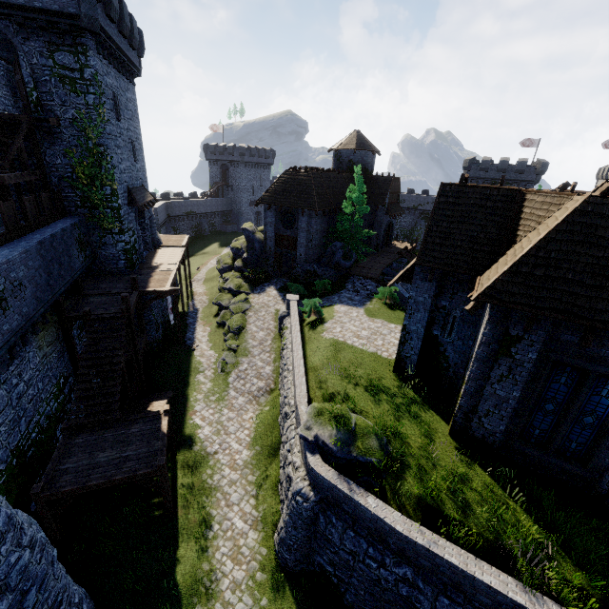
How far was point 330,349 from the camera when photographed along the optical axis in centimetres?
1758

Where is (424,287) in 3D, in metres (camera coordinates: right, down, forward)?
(5.33, -0.74, 13.48)

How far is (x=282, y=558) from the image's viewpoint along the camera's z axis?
451 inches

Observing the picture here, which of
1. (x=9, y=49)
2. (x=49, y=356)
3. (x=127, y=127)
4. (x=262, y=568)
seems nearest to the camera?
(x=262, y=568)

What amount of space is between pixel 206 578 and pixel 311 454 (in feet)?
20.3

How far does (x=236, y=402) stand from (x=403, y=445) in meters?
11.3

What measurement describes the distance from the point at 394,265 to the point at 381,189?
9815 mm

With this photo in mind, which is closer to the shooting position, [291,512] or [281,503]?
[291,512]

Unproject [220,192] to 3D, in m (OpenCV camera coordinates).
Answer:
(-18.82, -24.99, 68.06)

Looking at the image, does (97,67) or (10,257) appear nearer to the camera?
(10,257)

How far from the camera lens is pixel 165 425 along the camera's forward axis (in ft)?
44.1

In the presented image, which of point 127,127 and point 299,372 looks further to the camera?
point 127,127

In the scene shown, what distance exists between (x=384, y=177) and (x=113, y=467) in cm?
3745

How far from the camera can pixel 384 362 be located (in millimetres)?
16500

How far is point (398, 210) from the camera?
3991 centimetres

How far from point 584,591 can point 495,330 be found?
6861 mm

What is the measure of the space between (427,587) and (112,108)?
28478 millimetres

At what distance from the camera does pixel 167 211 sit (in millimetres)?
54469

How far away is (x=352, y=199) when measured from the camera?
1144 inches

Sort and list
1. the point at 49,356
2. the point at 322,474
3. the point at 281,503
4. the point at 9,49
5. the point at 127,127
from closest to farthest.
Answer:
the point at 322,474, the point at 281,503, the point at 49,356, the point at 9,49, the point at 127,127

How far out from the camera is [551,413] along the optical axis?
10.0m

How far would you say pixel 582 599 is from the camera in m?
7.89

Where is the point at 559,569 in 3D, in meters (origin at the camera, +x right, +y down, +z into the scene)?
(6.84, 7.13, 8.19)
